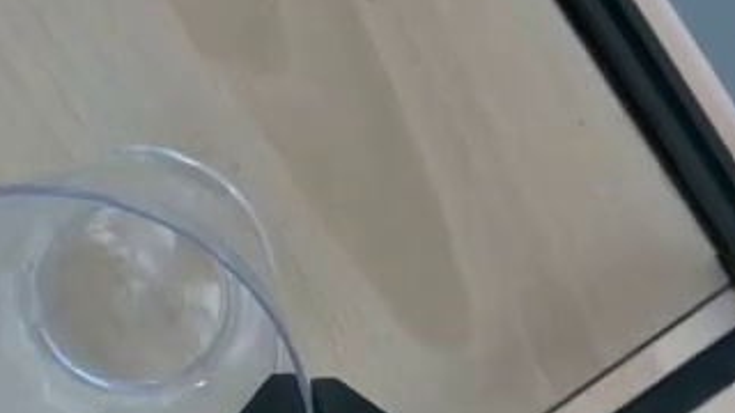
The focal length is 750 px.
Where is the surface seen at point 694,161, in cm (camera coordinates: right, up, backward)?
(14.2, 1.8, -35.9)

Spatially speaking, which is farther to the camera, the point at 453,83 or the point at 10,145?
the point at 453,83

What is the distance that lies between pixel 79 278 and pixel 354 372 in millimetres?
79

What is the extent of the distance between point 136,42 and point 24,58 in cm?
2.9

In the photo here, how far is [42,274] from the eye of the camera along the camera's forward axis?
0.163m

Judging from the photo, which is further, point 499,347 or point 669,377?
point 499,347

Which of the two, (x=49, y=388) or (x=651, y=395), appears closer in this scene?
(x=49, y=388)

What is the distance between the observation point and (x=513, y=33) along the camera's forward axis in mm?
208

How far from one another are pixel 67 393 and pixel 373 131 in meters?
0.101

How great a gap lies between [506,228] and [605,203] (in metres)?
0.028

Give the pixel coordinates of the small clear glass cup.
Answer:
(37, 375)

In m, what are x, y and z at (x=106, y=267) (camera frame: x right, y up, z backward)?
(-0.060, -0.014, -0.167)

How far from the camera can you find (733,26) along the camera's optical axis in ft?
4.024

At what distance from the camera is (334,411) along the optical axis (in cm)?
9.1

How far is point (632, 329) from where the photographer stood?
21.8 cm

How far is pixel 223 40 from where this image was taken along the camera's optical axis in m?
0.194

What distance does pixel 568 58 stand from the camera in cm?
21.1

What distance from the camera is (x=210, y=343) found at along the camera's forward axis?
0.563 feet
